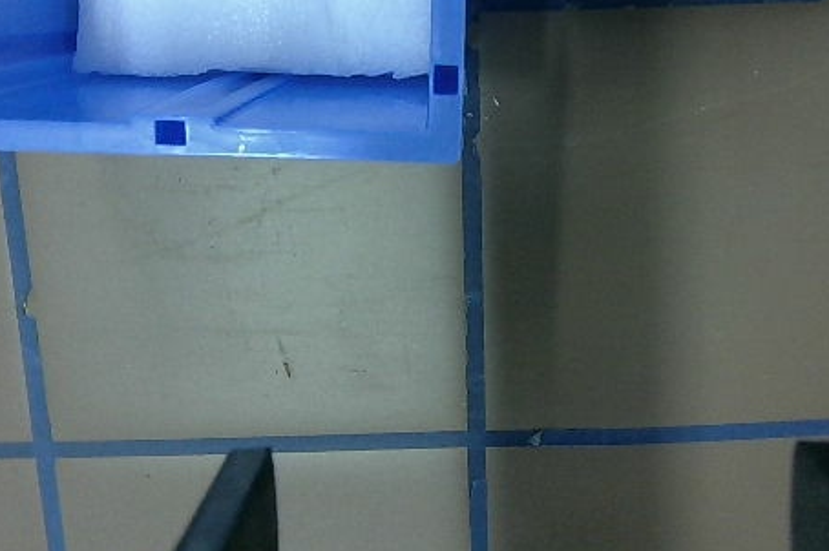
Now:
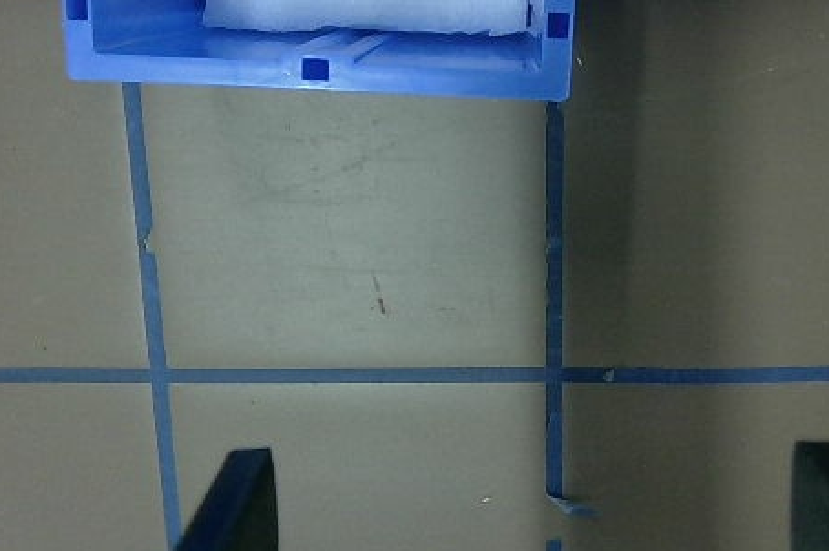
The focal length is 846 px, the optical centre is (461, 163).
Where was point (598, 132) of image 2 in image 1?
[518, 178]
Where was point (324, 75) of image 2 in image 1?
[180, 139]
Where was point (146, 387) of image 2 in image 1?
[31, 462]
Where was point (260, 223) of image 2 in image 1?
[151, 282]
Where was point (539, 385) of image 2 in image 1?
[460, 451]
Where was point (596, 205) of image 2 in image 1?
[518, 256]
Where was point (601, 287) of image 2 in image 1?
[526, 344]
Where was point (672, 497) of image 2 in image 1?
out of view
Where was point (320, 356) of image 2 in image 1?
[222, 425]
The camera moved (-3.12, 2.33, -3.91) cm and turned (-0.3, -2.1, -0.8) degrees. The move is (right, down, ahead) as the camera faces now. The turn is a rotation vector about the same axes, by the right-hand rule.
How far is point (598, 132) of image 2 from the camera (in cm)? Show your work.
Match in image 1: (518, 178)
Lens distortion: small
Corrected for the turn = (518, 178) rotated by (0.3, 2.1, 0.8) degrees = (549, 175)
Shift in x = 549 - 598 = -49 px
Pixels from centre = 549 - 461 = 88 px
Depth = (focal length × move right - pixels from centre × move ahead) / shift = (846 × (-3.12) - 88 × (-3.91)) / (-49) = (-2639.52 - (-344.08)) / (-49) = -2295.44 / (-49) = 46.8 cm
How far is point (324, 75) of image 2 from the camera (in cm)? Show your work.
Match in image 1: (180, 139)
Lens distortion: small
Corrected for the turn = (180, 139) rotated by (0.3, 2.1, 0.8) degrees = (214, 131)
Shift in x = 214 - 324 = -110 px
Pixels from centre = 214 - 461 = -247 px
Depth = (focal length × move right - pixels from centre × move ahead) / shift = (846 × (-3.12) - (-247) × (-3.91)) / (-110) = (-2639.52 - 965.77) / (-110) = -3605.29 / (-110) = 32.8 cm
